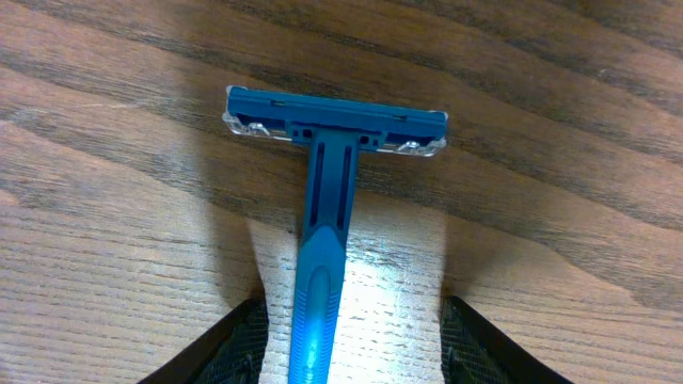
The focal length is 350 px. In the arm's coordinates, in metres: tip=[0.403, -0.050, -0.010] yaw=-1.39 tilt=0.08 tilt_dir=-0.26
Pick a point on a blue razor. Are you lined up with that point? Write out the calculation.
Blue razor: at (345, 127)
Where the gripper would land: (340, 315)
Offset right in the picture ≈ 0.001 m
Offset up in the picture ≈ 0.055 m
Picture right, in the arm's axes = (cos(yaw), sin(yaw)) = (cos(-1.39), sin(-1.39)) = (0.180, -0.984)
Picture up, in the arm's axes = (-sin(yaw), cos(yaw)) = (0.984, 0.180)
Move = offset right × picture right + offset up × picture up = 0.001 × (0.180, -0.984) + 0.055 × (0.984, 0.180) = (0.054, 0.009) m
Target = tip + move = (0.403, -0.050) + (0.054, 0.009) = (0.457, -0.041) m
Length of the move = √(0.054² + 0.009²) = 0.055 m
Lined up (within 0.02 m)? 0.055 ≥ 0.02, so no
